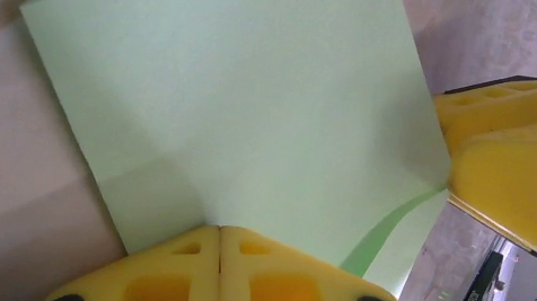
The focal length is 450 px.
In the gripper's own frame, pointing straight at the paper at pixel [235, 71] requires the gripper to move up.
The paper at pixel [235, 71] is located 3.8 cm from the end effector's fingertips.
